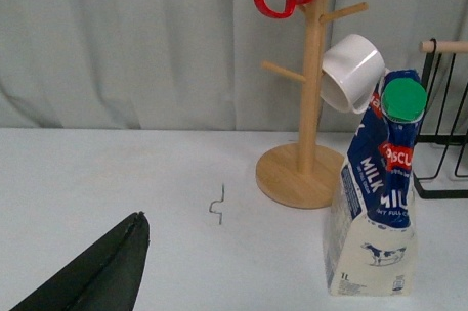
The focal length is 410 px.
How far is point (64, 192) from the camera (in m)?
0.498
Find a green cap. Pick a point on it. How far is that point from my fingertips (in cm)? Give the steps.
Where the fingertips would meet: pixel (306, 217), depth ≈ 10.2 cm
Green cap: pixel (403, 96), depth ≈ 28.9 cm
Ahead = object depth - fingertip depth = 28.9 - 10.2 = 18.7 cm
Right of the fingertips ≈ 8.6 cm
Down from the fingertips ≈ -4.6 cm
Straight-line distance = √(ahead² + right² + down²) = √(18.7² + 8.6² + (-4.6)²) = 21.1 cm
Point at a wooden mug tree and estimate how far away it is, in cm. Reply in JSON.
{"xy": [296, 173], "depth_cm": 51.7}
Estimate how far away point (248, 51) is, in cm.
52.8
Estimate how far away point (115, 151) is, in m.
0.574
